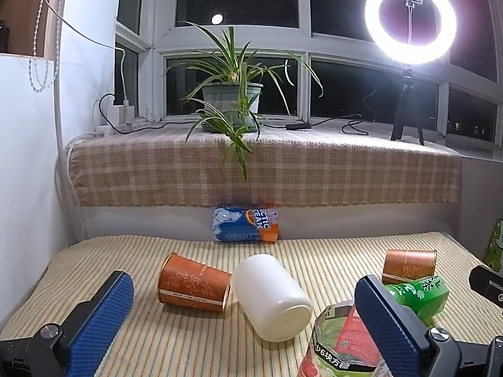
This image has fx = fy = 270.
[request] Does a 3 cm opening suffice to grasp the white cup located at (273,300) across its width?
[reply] no
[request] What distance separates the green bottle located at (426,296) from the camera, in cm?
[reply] 26.7 cm
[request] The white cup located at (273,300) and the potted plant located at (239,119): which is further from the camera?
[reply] the potted plant
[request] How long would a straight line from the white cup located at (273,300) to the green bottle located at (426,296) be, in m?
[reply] 0.201 m
